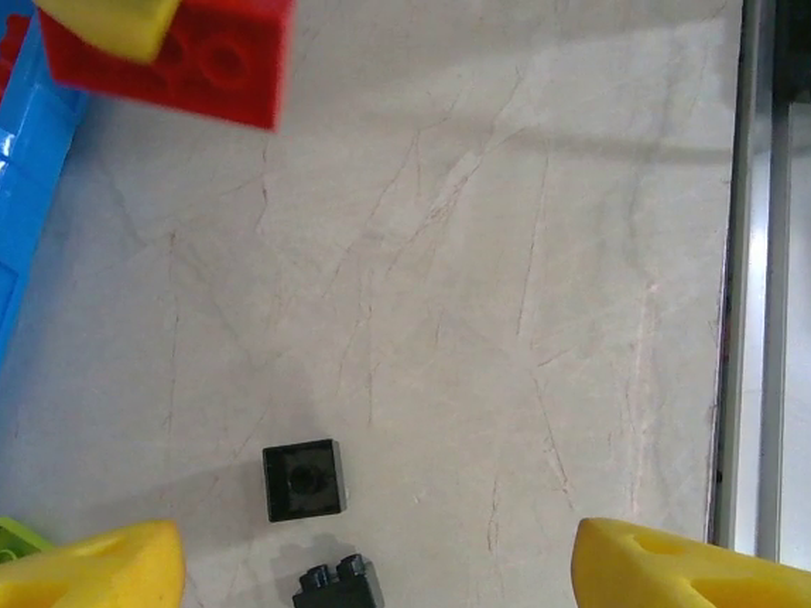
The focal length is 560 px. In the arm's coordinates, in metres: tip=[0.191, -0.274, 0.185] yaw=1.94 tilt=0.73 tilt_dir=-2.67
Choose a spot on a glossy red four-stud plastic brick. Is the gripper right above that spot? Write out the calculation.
Glossy red four-stud plastic brick: pixel (218, 67)
Where the gripper would land: (408, 514)
Gap right in the image: about -0.045 m
Gap up in the image: about 0.122 m
Image right, in the arm's axes = (cos(yaw), sin(yaw)) = (cos(1.94), sin(1.94)) = (-0.361, 0.933)
Image up, in the arm's axes = (-sin(yaw), cos(yaw)) = (-0.933, -0.361)
Move = gap right * image right + gap up * image up = -0.045 * (-0.361, 0.933) + 0.122 * (-0.933, -0.361) = (-0.098, -0.086) m
Target = tip + move = (0.191, -0.274) + (-0.098, -0.086) = (0.093, -0.360) m
Distance to move = sqrt((-0.098)^2 + (-0.086)^2) = 0.130 m
Lined up (within 0.02 m)? 0.130 >= 0.02, so no
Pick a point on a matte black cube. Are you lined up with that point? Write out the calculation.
Matte black cube: pixel (303, 472)
Where the gripper would land: (408, 514)
Gap right in the image: about -0.044 m
Gap up in the image: about 0.018 m
Image right, in the arm's axes = (cos(yaw), sin(yaw)) = (cos(1.94), sin(1.94)) = (-0.361, 0.933)
Image up, in the arm's axes = (-sin(yaw), cos(yaw)) = (-0.933, -0.361)
Move = gap right * image right + gap up * image up = -0.044 * (-0.361, 0.933) + 0.018 * (-0.933, -0.361) = (-0.001, -0.048) m
Target = tip + move = (0.191, -0.274) + (-0.001, -0.048) = (0.190, -0.322) m
Distance to move = sqrt((-0.001)^2 + (-0.048)^2) = 0.048 m
Lined up (within 0.02 m)? 0.048 >= 0.02, so no
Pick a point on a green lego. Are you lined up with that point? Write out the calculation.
Green lego: pixel (7, 540)
Where the gripper would land: (408, 514)
Gap right in the image: about -0.185 m
Gap up in the image: about -0.011 m
Image right, in the arm's axes = (cos(yaw), sin(yaw)) = (cos(1.94), sin(1.94)) = (-0.361, 0.933)
Image up, in the arm's axes = (-sin(yaw), cos(yaw)) = (-0.933, -0.361)
Move = gap right * image right + gap up * image up = -0.185 * (-0.361, 0.933) + (-0.011) * (-0.933, -0.361) = (0.077, -0.169) m
Target = tip + move = (0.191, -0.274) + (0.077, -0.169) = (0.268, -0.443) m
Distance to move = sqrt(0.077^2 + (-0.169)^2) = 0.186 m
Lined up (within 0.02 m)? 0.186 >= 0.02, so no
